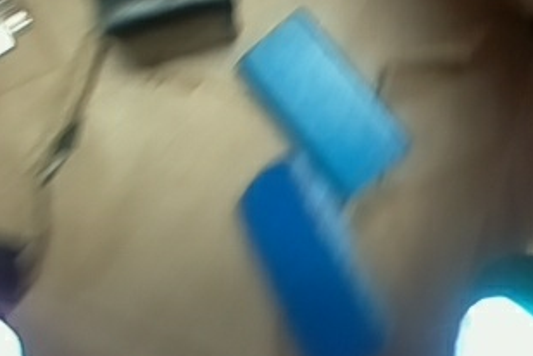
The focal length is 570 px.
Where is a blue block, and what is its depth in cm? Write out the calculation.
Pixel: (299, 234)
Endpoints: (273, 288), (352, 253)
Span in the image = √((352 - 273)² + (288 - 253)²) = 86 px
True span ≈ 3.2 cm
Distance = focal length · true span / span in the image = 570 · 3.2 / 86 = 21.2 cm
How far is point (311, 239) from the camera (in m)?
0.209
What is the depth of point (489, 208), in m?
0.215
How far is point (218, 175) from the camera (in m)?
0.221
